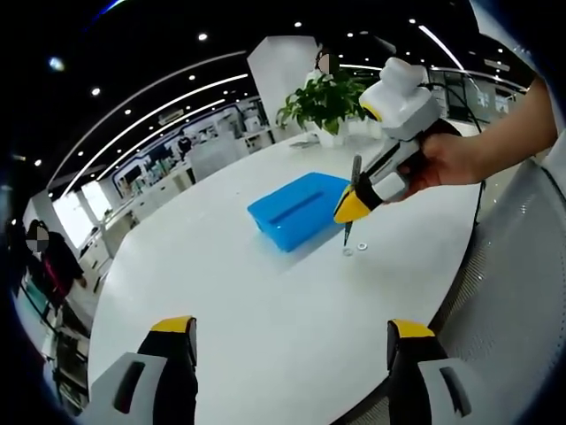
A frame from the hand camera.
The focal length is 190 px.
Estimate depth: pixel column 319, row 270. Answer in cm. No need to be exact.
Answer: approximately 25 centimeters
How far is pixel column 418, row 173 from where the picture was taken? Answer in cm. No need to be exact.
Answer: approximately 18 centimeters
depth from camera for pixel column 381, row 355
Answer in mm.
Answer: approximately 140 millimeters
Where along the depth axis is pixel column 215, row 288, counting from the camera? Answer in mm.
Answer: approximately 281 millimeters
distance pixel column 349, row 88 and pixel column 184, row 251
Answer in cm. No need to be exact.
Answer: approximately 77 centimeters
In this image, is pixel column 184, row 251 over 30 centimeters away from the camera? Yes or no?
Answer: yes
